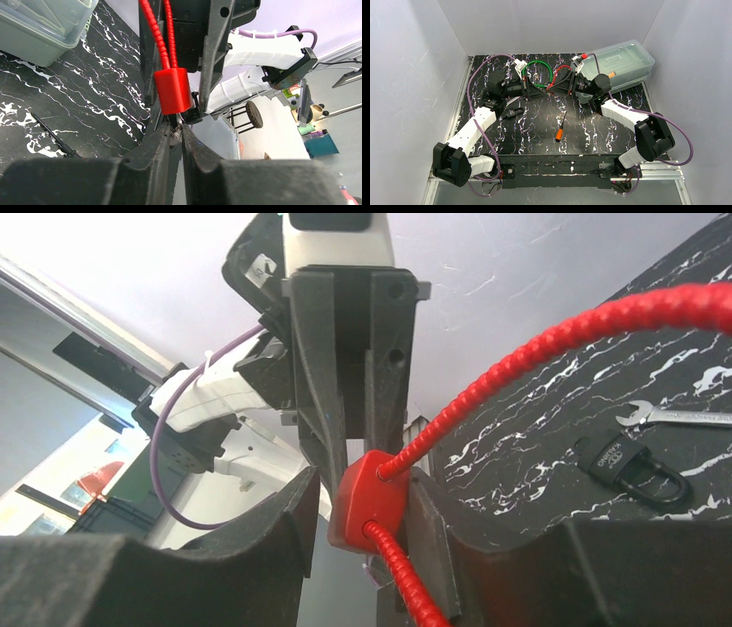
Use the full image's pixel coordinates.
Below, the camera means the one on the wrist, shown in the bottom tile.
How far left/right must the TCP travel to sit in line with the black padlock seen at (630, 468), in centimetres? right by 27.7
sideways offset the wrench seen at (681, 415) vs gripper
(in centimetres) right by 33.6
